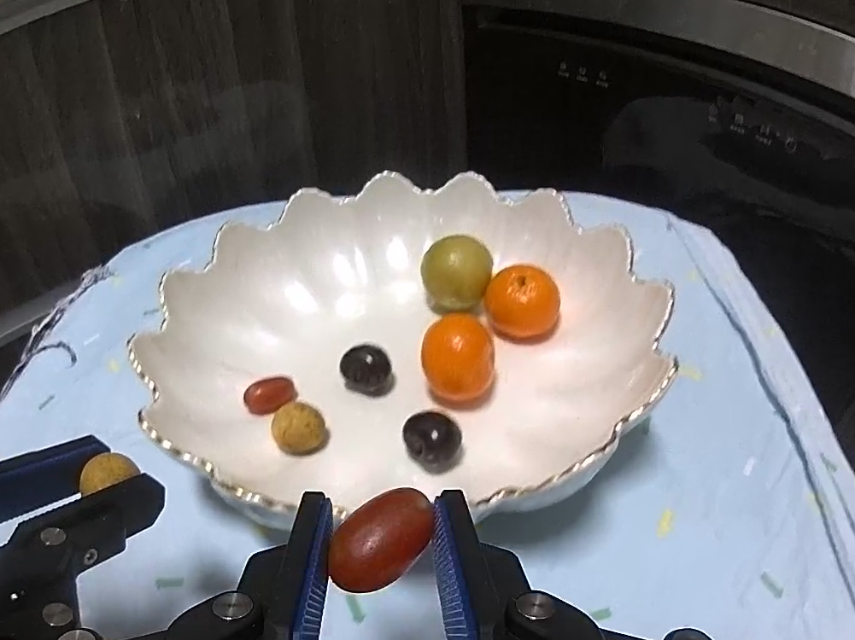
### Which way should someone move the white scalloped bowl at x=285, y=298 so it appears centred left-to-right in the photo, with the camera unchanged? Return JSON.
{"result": "right"}

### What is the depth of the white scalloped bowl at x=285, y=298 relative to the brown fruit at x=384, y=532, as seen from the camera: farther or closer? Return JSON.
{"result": "farther"}

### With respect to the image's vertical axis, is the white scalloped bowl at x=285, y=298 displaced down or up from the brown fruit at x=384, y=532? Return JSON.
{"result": "up"}

